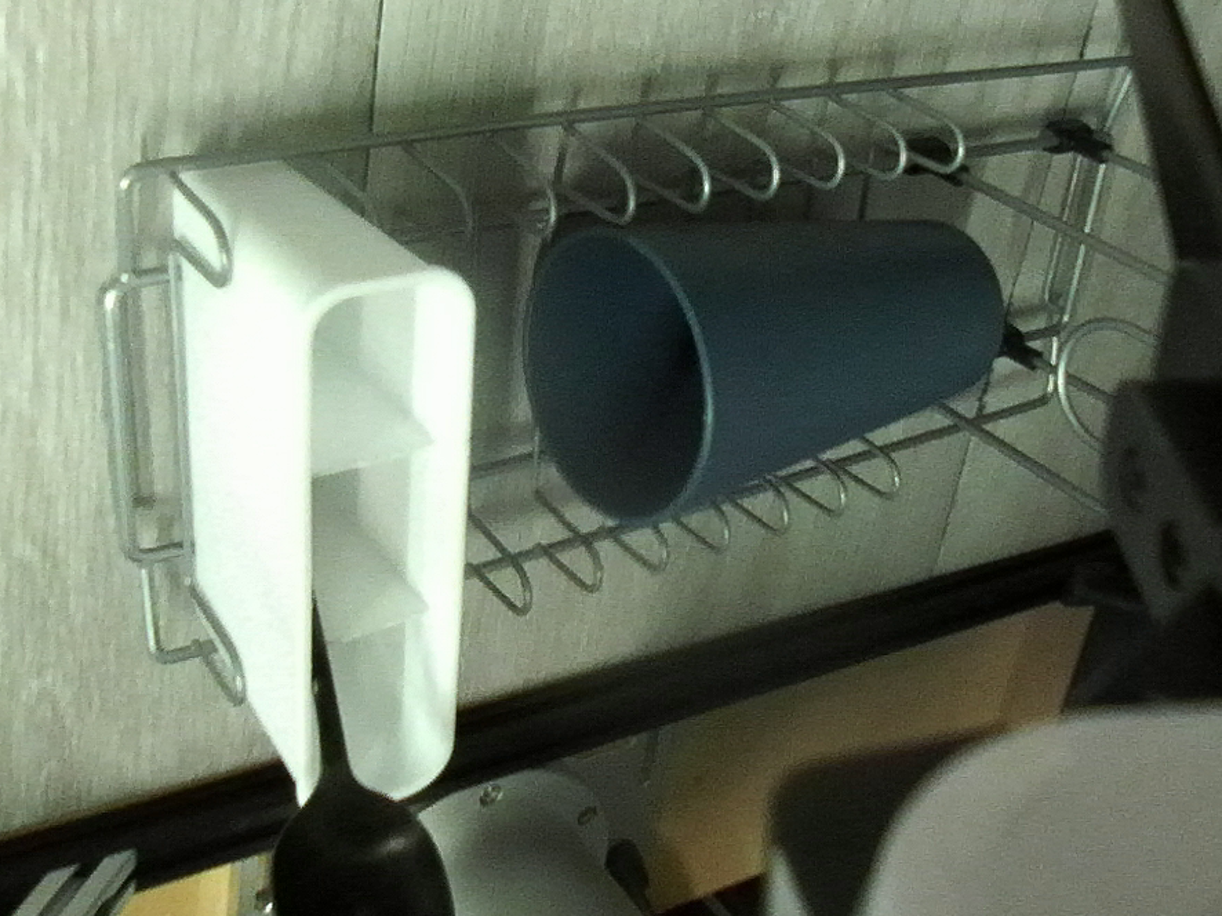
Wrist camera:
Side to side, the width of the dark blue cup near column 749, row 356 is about 7.9 centimeters.
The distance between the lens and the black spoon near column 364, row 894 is 34.6 centimeters.
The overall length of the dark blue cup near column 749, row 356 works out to 15.7 centimeters.
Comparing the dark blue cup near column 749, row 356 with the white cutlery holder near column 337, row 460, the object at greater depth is the dark blue cup.
